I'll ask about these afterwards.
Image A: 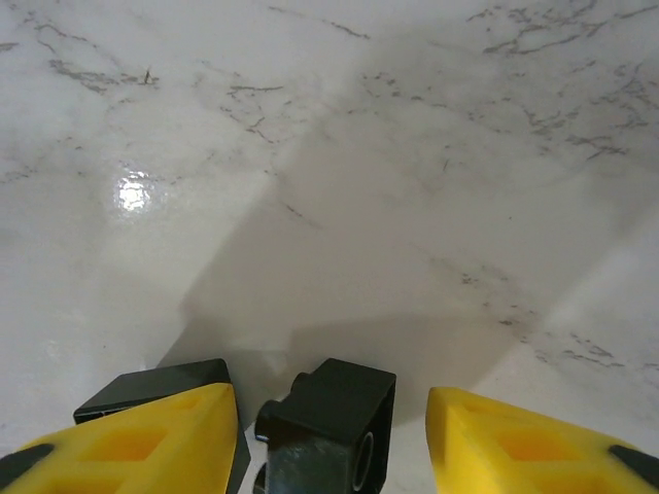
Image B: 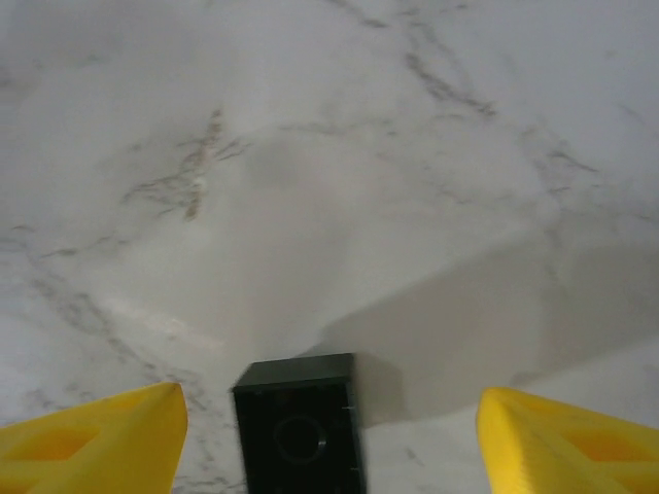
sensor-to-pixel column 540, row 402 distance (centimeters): 8
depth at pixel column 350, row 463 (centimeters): 10
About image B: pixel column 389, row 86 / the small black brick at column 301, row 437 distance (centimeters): 10
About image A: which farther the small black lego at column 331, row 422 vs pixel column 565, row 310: pixel column 565, row 310
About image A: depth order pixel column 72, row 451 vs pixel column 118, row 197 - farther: pixel column 118, row 197
